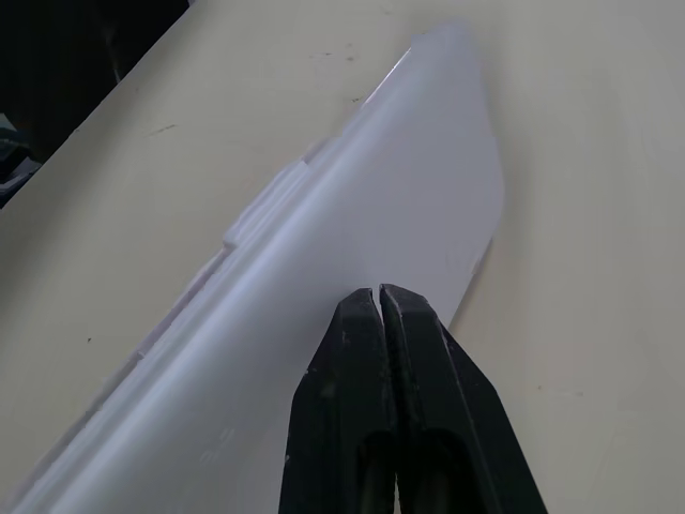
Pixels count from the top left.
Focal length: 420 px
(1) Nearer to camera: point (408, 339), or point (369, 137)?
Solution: That's point (408, 339).
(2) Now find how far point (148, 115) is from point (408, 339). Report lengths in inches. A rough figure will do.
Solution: About 8 inches, straight-line.
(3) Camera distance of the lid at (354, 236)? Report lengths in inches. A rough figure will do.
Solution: Around 4 inches.
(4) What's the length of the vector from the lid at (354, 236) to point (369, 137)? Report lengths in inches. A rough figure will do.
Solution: roughly 1 inch
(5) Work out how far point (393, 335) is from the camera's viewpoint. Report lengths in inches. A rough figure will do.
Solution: Its depth is about 3 inches.
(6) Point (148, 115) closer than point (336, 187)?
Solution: No.
